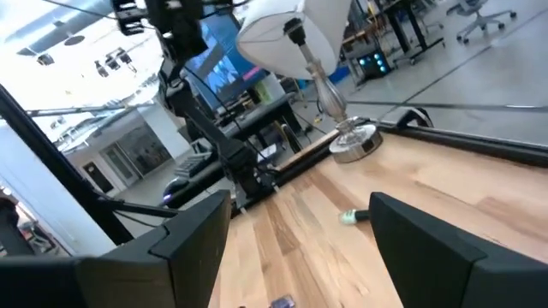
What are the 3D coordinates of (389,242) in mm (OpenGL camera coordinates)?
(38, -29, -90)

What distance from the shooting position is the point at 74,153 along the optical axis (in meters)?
4.226

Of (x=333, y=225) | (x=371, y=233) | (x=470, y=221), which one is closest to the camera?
(x=470, y=221)

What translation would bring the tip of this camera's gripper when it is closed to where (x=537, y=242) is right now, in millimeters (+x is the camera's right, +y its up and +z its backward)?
(258, -71, -170)

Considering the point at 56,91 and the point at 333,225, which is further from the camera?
the point at 56,91

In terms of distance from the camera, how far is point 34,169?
353.9 cm

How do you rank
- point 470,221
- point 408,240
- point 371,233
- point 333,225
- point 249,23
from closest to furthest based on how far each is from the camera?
point 408,240, point 470,221, point 371,233, point 333,225, point 249,23

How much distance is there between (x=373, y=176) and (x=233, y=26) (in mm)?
764

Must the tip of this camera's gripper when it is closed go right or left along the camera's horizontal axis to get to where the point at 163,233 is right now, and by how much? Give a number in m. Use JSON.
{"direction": "left", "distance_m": 0.038}

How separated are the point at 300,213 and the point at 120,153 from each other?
15.332 feet

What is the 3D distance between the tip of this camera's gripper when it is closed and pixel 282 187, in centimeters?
65.0

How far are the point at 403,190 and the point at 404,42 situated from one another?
5353mm

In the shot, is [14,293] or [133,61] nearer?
[14,293]

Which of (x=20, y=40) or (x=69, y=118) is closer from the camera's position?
(x=20, y=40)

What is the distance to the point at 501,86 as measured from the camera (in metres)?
2.511

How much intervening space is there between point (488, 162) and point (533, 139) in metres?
1.884

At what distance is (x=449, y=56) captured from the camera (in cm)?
395.8

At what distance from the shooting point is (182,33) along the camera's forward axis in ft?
1.706

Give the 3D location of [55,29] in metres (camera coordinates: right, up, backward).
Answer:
(-2.482, 1.427, -3.104)

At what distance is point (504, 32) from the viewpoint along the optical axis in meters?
3.661

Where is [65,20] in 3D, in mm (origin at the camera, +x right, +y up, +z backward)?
(-2376, 1531, -3118)

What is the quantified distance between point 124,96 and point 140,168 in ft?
3.959

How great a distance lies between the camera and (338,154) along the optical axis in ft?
2.238

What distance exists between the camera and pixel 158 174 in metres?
4.659

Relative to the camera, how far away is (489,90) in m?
2.563

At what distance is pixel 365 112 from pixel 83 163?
170.67 inches

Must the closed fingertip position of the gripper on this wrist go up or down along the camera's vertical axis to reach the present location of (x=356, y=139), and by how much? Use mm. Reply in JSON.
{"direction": "up", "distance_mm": 55}
